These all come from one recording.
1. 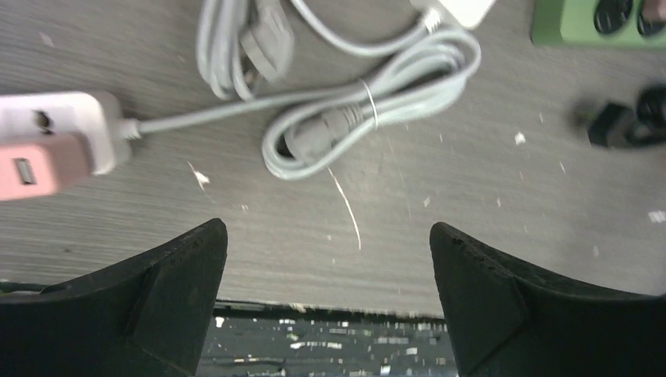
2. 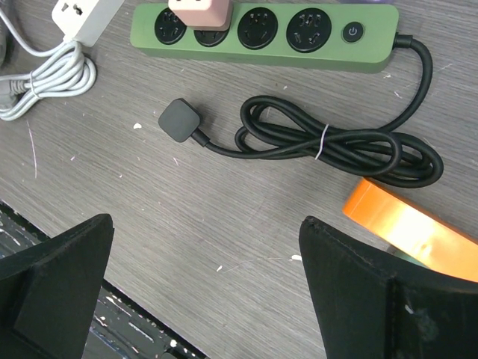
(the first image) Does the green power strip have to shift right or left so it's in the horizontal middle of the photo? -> left
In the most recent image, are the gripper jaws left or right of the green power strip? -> left
